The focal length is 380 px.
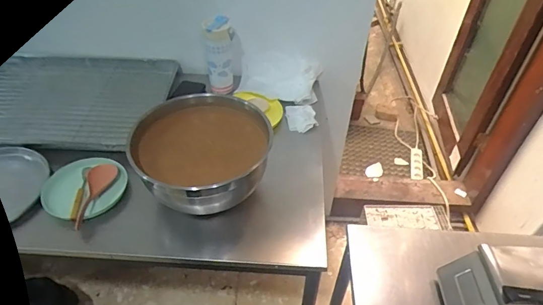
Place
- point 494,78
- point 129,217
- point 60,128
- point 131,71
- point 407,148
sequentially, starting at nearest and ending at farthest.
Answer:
point 129,217 → point 60,128 → point 131,71 → point 494,78 → point 407,148

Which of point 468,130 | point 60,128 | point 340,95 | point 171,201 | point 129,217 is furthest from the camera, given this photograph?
point 468,130

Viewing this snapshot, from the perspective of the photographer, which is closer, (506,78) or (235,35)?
(235,35)

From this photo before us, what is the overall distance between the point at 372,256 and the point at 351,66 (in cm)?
72.6

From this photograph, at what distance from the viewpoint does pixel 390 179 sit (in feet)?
5.733

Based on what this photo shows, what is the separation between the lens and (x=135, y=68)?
117.5 centimetres

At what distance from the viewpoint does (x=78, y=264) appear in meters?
1.537

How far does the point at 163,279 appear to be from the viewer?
1.522 m

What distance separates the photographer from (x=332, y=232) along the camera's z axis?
1662 mm

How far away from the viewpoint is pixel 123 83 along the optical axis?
1187mm

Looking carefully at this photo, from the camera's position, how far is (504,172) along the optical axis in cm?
149.5

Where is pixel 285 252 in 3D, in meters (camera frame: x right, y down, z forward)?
(0.030, 0.207, 0.785)

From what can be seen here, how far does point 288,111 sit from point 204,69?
31.5cm

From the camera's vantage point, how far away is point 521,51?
4.352ft

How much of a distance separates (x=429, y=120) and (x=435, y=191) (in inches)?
25.68

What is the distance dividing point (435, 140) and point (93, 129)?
1833 millimetres

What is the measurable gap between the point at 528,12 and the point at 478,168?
2.113ft

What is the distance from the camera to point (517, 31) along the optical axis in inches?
51.96

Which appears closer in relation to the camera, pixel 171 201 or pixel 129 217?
pixel 171 201

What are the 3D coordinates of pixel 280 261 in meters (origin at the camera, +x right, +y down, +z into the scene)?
(0.019, 0.221, 0.768)

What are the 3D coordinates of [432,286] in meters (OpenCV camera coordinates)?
(0.309, 0.257, 0.727)

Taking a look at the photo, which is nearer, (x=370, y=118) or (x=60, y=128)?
(x=60, y=128)

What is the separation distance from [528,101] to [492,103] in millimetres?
157
